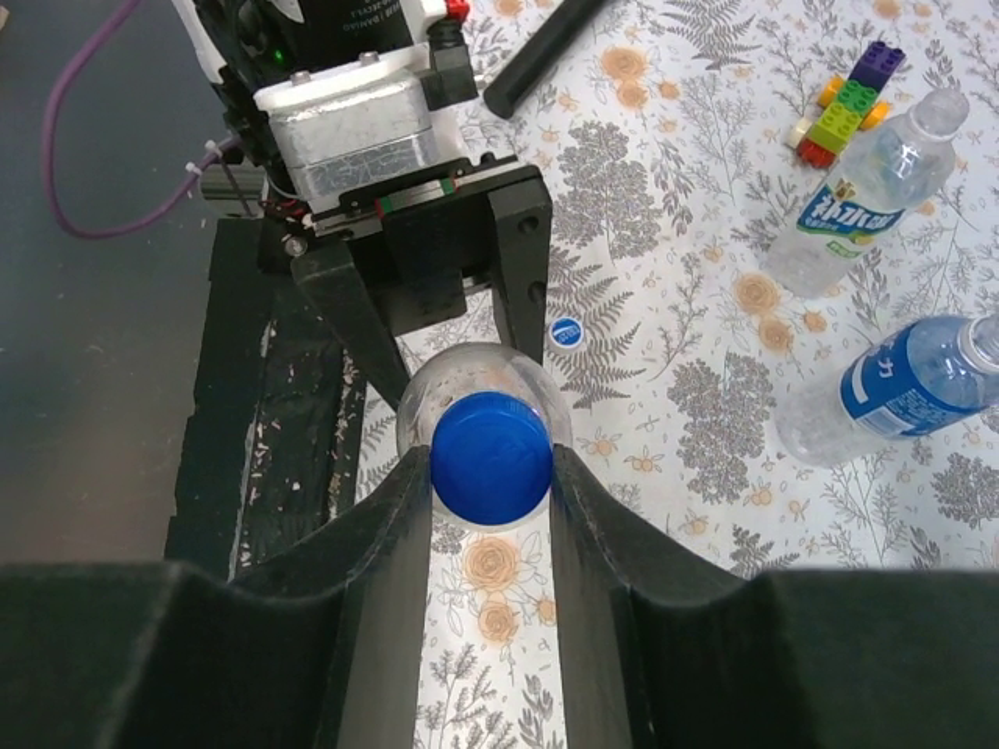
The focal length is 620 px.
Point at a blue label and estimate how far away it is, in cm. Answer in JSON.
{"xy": [882, 394], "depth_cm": 37.2}
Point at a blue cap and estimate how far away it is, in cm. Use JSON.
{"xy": [490, 448], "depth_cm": 14.4}
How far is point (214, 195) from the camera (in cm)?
56.4
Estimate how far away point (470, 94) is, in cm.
17.2
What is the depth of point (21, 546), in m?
0.467
